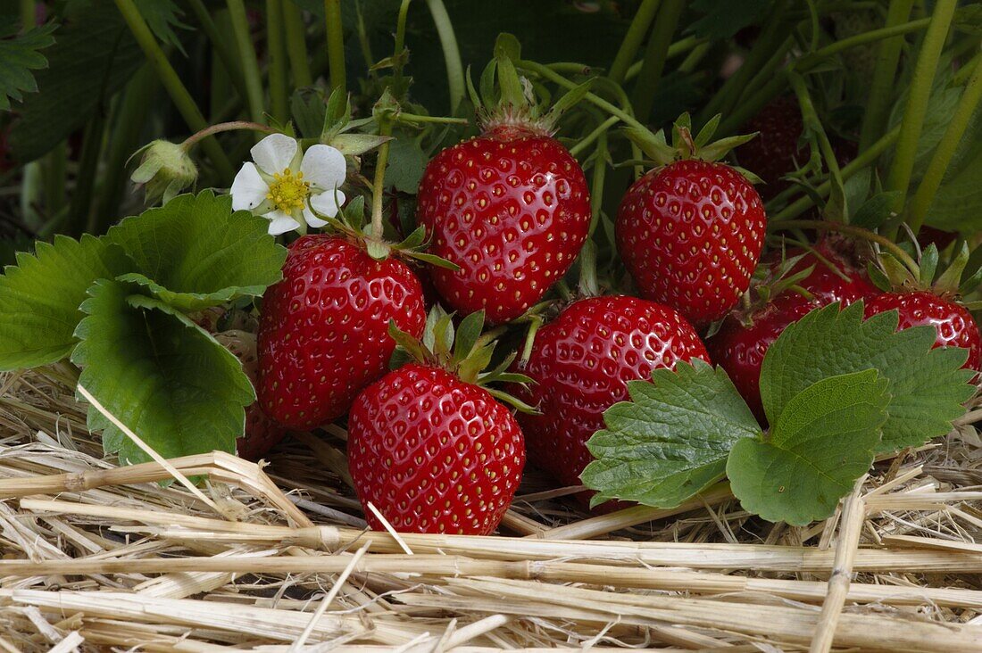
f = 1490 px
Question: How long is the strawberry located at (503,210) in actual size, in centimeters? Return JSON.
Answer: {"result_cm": 5.1}

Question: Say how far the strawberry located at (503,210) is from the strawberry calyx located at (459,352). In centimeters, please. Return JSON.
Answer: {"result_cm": 2.9}

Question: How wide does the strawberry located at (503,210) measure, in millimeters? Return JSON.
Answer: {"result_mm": 34}

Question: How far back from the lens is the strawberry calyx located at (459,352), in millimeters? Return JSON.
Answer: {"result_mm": 286}

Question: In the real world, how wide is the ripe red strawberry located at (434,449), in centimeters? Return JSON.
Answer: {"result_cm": 3.2}

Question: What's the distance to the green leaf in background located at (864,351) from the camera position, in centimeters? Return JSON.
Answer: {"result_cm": 28.8}

